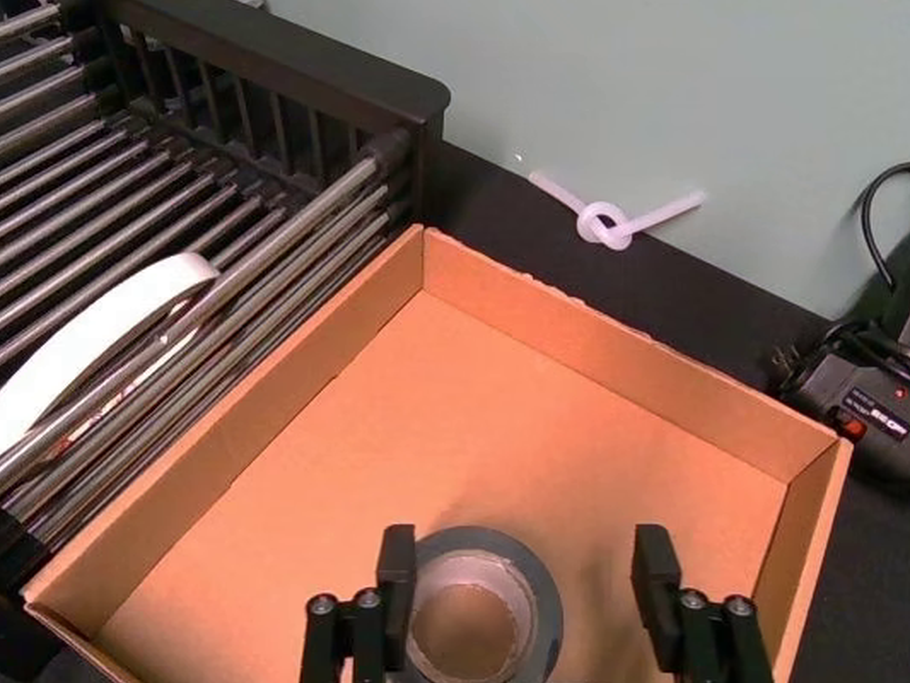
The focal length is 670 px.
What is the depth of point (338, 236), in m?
0.27
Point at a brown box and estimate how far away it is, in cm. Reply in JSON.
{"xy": [455, 393], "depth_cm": 29.4}
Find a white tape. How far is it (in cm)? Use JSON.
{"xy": [175, 279], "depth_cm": 20.3}
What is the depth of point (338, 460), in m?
0.27
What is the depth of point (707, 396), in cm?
27.5
